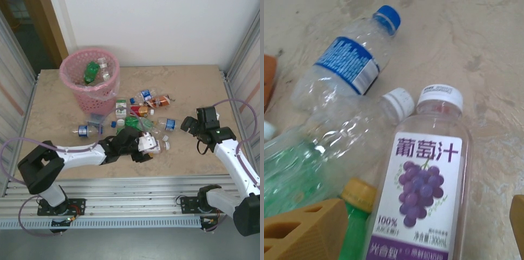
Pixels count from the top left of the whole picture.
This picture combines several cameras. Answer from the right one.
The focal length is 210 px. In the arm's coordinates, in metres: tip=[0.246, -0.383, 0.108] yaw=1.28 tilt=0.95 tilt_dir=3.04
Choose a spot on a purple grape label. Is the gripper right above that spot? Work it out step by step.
Purple grape label: at (427, 162)
Where the gripper would land: (445, 215)
Offset right in the picture ≈ -0.012 m
Offset up in the picture ≈ 0.036 m
Picture right, in the arm's axes = (cos(yaw), sin(yaw)) = (cos(1.28), sin(1.28)) = (0.287, 0.958)
Picture up, in the arm's axes = (-sin(yaw), cos(yaw)) = (-0.958, 0.287)
Move = offset right × picture right + offset up × picture up = -0.012 × (0.287, 0.958) + 0.036 × (-0.958, 0.287) = (-0.038, -0.001) m
Goal = tip + move = (0.246, -0.383) + (-0.038, -0.001) = (0.208, -0.384) m
Length of the move = √((-0.038)² + (-0.001)²) = 0.038 m
Lined up (within 0.02 m)? 0.038 ≥ 0.02, so no
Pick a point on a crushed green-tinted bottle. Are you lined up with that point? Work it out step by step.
Crushed green-tinted bottle: at (286, 179)
Where the gripper would land: (445, 215)
Offset right in the picture ≈ -0.096 m
Offset up in the picture ≈ 0.020 m
Picture right, in the arm's axes = (cos(yaw), sin(yaw)) = (cos(1.28), sin(1.28)) = (0.287, 0.958)
Picture up, in the arm's axes = (-sin(yaw), cos(yaw)) = (-0.958, 0.287)
Move = offset right × picture right + offset up × picture up = -0.096 × (0.287, 0.958) + 0.020 × (-0.958, 0.287) = (-0.047, -0.086) m
Goal = tip + move = (0.246, -0.383) + (-0.047, -0.086) = (0.199, -0.469) m
Length of the move = √((-0.047)² + (-0.086)²) = 0.098 m
Lined up (within 0.02 m)? 0.098 ≥ 0.02, so no
